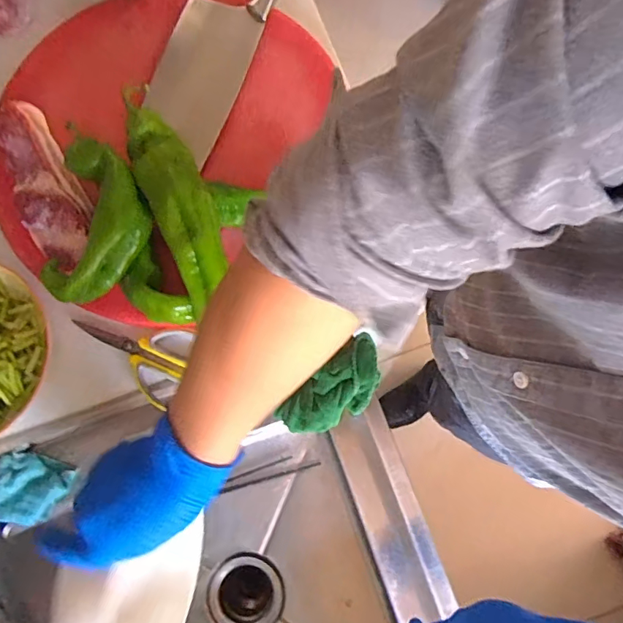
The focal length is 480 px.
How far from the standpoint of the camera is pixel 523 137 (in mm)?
158

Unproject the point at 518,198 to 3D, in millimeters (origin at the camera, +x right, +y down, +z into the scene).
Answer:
(74, -41, 172)

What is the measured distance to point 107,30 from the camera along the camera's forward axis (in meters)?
0.587

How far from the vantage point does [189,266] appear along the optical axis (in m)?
0.450

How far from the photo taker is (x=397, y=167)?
7.20 inches

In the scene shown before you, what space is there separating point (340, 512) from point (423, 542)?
0.213m

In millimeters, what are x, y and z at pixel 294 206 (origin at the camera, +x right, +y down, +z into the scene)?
(-8, -47, 214)

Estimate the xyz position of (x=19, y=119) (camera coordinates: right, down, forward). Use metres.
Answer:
(-0.313, -0.205, 0.513)

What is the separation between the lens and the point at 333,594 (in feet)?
2.382

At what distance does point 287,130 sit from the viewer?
0.555 meters

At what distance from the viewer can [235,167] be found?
551 mm

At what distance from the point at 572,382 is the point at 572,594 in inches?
47.27

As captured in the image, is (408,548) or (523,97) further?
(408,548)

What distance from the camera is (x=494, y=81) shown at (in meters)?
0.158

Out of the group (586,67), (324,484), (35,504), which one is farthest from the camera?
(324,484)

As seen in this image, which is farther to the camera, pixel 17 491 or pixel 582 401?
pixel 17 491

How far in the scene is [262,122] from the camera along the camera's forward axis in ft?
1.814

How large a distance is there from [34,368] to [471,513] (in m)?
1.355

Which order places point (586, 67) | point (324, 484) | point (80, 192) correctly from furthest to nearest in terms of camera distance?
point (324, 484) → point (80, 192) → point (586, 67)

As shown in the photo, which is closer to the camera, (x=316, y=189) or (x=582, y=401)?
(x=316, y=189)

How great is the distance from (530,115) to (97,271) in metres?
0.407

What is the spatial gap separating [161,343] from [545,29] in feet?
1.533

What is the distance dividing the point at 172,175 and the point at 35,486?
40.8 cm
